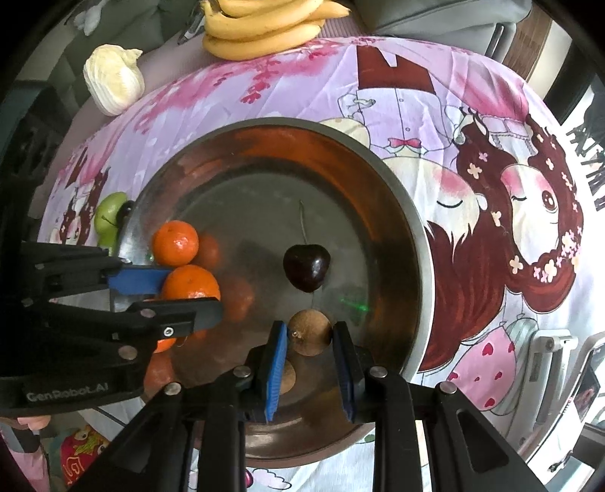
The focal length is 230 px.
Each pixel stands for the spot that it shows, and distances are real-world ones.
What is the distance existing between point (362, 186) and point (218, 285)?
11.7 centimetres

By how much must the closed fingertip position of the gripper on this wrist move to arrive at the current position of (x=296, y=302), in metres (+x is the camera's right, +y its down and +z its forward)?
(-0.007, -0.013, 0.016)

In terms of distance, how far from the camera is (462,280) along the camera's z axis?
123 mm

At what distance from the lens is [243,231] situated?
16.2 cm

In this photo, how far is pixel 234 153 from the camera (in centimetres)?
15.9

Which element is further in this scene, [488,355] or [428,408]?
[488,355]

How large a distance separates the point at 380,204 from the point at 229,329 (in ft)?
0.412

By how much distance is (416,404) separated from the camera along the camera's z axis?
62mm

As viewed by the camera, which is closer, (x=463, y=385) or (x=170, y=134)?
(x=463, y=385)

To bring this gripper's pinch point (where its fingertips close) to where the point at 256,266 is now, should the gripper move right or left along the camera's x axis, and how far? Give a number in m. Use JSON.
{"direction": "left", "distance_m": 0.035}

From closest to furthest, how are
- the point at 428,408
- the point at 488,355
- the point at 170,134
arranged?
the point at 428,408, the point at 488,355, the point at 170,134

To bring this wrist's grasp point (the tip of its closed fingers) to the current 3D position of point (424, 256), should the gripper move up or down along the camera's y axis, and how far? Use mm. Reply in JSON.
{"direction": "up", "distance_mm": 40}

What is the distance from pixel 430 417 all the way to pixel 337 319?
3.28 inches

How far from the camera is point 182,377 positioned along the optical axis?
0.150 meters

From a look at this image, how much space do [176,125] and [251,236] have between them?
192mm

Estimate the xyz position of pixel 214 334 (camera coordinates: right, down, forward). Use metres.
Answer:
(-0.065, 0.049, 0.152)

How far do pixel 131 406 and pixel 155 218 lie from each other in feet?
0.624

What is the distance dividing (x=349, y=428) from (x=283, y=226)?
0.430ft

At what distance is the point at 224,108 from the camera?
0.198 meters

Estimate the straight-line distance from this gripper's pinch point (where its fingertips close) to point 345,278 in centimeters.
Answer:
3.8

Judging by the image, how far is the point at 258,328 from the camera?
0.482 feet

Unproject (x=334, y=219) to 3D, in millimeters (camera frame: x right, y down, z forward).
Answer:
(18, -29, 148)

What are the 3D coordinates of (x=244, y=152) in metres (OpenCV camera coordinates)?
(-0.047, -0.085, 0.158)

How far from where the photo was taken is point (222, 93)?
0.205 meters

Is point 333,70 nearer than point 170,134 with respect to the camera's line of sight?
Yes

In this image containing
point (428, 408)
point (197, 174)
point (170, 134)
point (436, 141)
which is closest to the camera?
point (428, 408)

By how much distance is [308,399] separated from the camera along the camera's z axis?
0.129m
